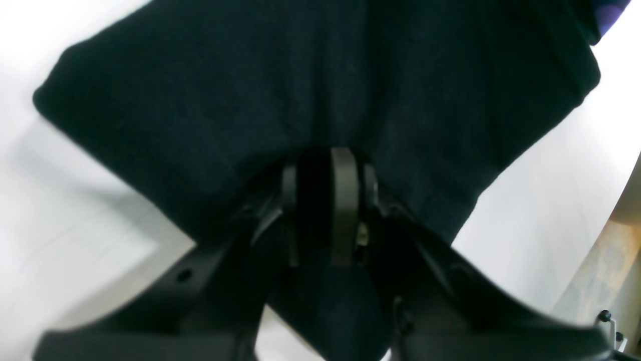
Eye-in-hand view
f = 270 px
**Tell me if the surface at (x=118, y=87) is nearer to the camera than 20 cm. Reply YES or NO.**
YES

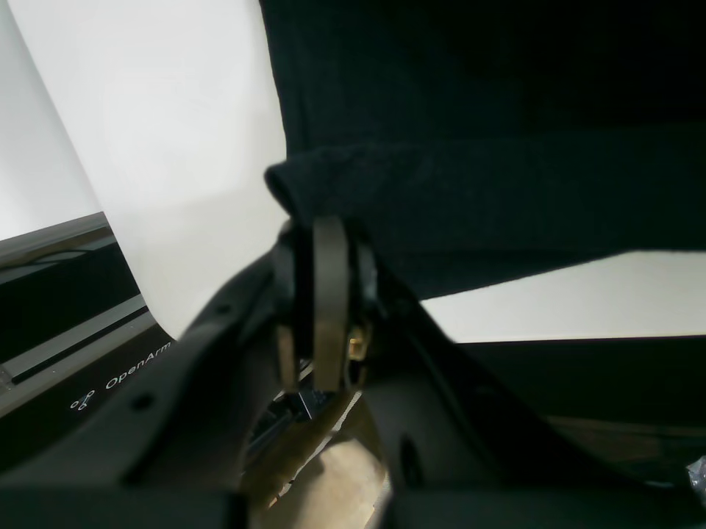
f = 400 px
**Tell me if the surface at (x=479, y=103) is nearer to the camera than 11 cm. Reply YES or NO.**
NO

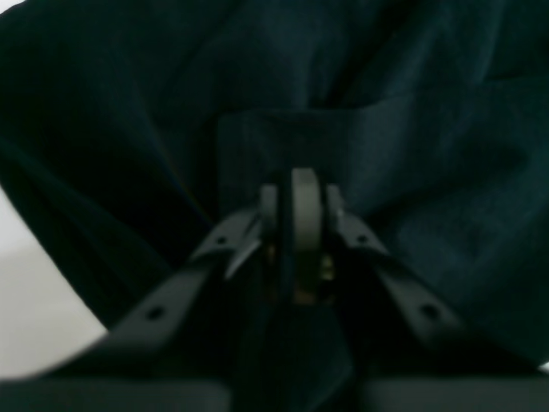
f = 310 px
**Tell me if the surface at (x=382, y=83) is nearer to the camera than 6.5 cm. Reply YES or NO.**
NO

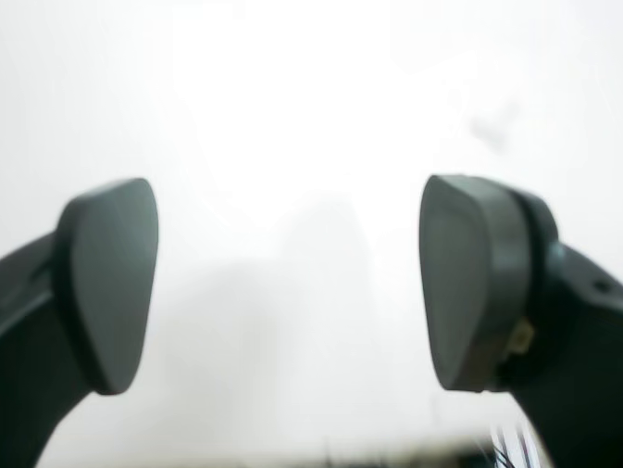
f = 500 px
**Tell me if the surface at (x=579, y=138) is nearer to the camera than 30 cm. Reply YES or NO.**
YES

